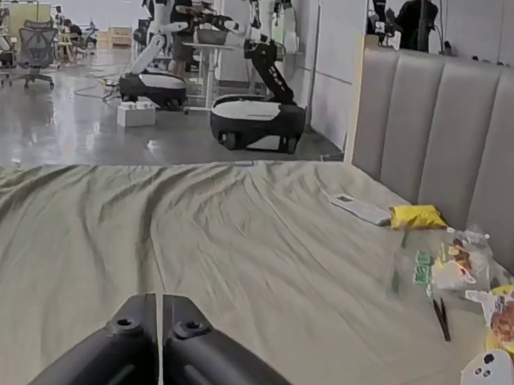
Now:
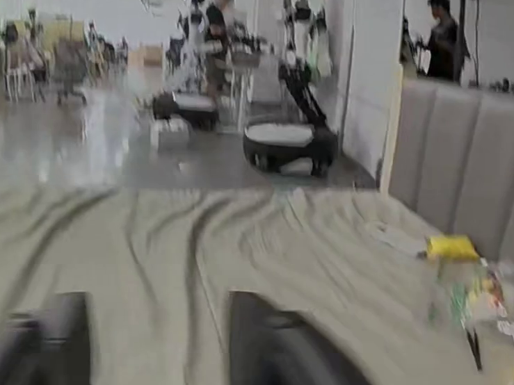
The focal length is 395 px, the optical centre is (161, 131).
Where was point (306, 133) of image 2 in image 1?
[273, 109]
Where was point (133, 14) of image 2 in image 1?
out of view
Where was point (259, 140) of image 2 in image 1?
[225, 116]
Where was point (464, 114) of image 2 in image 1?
[427, 80]
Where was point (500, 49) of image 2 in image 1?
[469, 27]
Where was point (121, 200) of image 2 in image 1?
[77, 176]
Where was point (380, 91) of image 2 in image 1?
[347, 65]
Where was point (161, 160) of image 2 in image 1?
[129, 140]
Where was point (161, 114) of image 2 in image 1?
[128, 95]
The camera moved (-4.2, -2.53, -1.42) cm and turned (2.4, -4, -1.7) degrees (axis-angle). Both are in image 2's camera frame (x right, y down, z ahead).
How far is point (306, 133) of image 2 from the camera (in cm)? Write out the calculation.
In image 1: (273, 109)
Lens distortion: too large to triangulate
Estimated depth ≈ 277.0 cm
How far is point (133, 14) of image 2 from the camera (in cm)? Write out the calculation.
In image 1: out of view, so can't triangulate
Estimated depth ≈ 713.9 cm
